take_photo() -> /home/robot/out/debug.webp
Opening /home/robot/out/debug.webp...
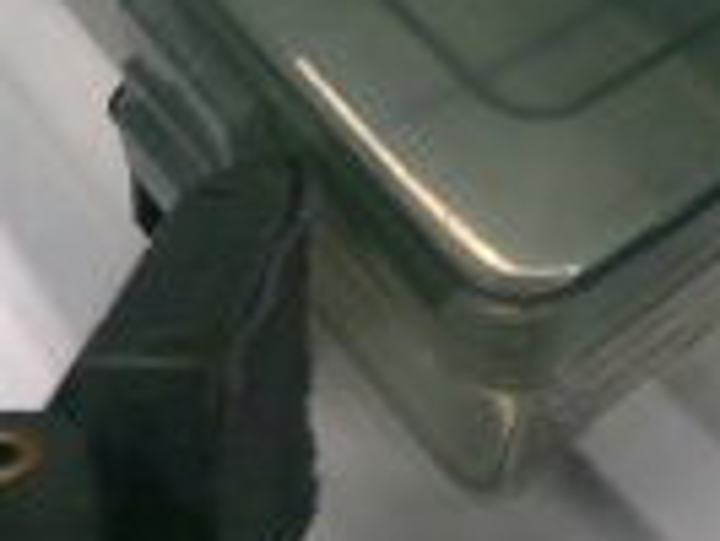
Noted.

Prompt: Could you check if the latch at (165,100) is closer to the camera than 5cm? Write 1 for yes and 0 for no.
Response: 0

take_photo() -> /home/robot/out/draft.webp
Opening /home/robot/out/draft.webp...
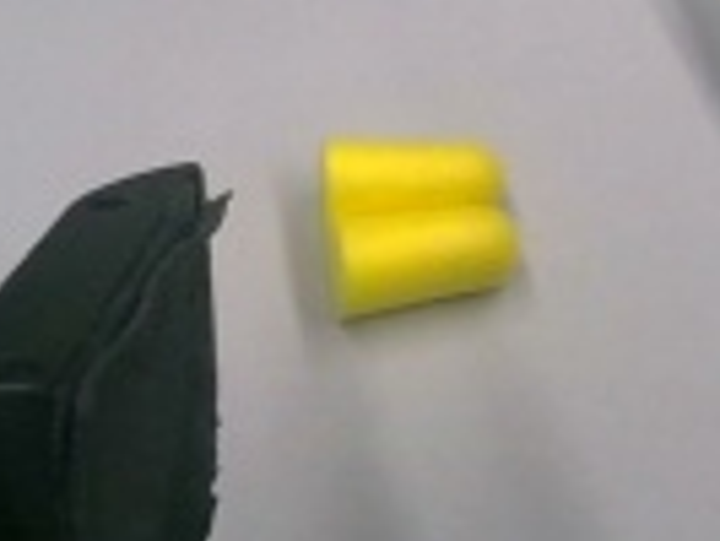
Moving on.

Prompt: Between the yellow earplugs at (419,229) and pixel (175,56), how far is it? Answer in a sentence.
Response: In the real scene, pixel (175,56) and the yellow earplugs at (419,229) are separated by 5.4cm, point to point.

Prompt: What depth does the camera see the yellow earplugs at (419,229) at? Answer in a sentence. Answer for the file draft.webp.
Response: The yellow earplugs at (419,229) lie at roughly 14.9cm from the camera.

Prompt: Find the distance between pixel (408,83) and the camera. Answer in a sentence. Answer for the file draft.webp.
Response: The camera is separated from pixel (408,83) by 17.7cm.

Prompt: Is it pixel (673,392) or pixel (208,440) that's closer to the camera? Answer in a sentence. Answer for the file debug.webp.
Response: Comparing how far pixel (673,392) and pixel (208,440) are from the camera, the nearer is pixel (208,440).

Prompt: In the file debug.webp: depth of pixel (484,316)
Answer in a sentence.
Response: The image puts pixel (484,316) at a depth of 9.1cm.

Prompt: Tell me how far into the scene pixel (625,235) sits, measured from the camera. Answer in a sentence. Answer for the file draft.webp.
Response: Pixel (625,235) appears at a camera distance of 16.2cm.

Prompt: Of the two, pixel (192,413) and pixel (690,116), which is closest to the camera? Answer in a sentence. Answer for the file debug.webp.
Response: In the comparison between pixel (192,413) and pixel (690,116), the closer to the camera is pixel (192,413).

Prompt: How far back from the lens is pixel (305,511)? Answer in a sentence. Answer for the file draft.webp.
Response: The range from the camera to pixel (305,511) is 13.9cm.

